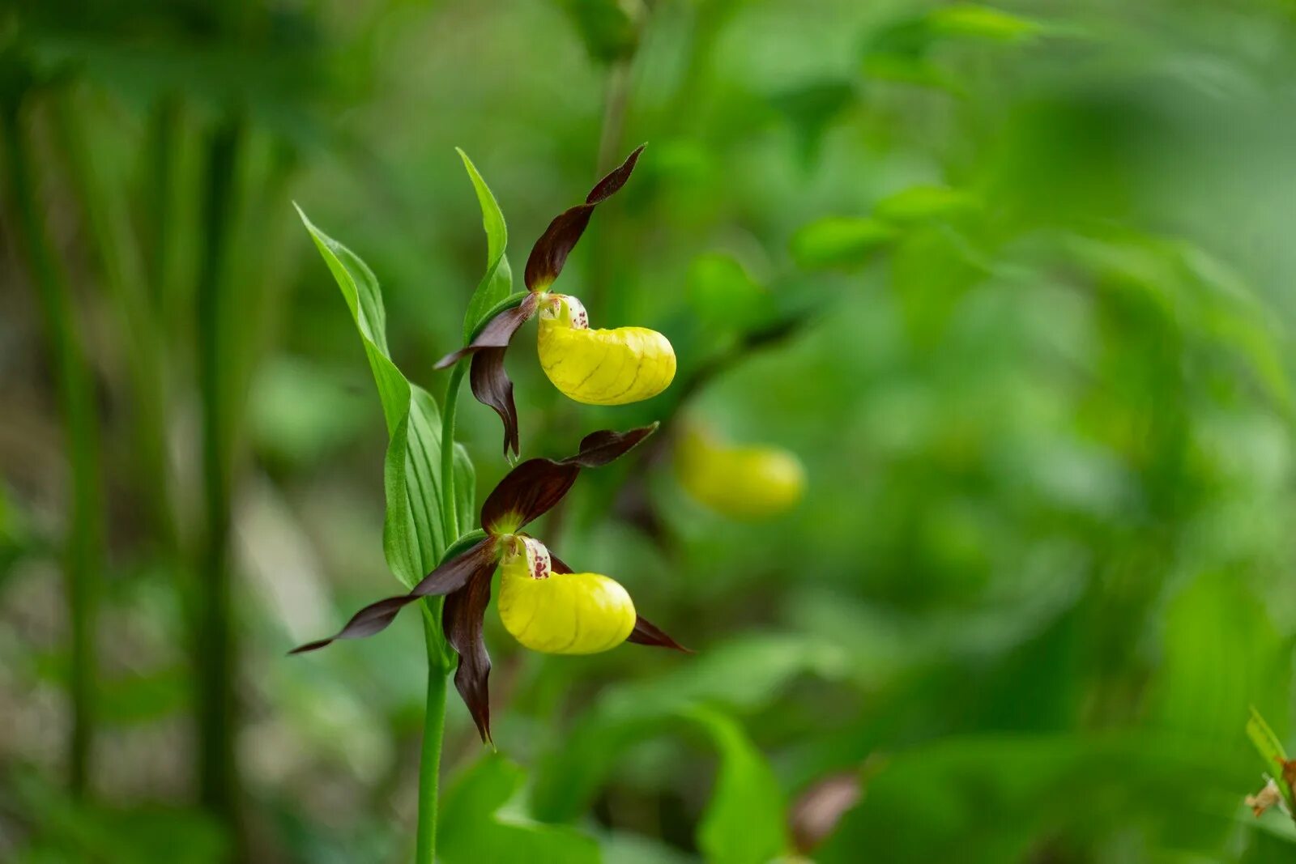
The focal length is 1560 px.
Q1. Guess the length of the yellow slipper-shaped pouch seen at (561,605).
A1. 32 mm

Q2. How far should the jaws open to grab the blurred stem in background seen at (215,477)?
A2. 10 mm

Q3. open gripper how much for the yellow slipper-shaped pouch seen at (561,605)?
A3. 19 mm

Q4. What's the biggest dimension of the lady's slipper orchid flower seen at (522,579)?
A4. 97 mm

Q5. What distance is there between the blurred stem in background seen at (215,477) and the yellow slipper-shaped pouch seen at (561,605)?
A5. 259 mm

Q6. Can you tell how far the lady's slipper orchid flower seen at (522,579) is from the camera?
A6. 367 mm

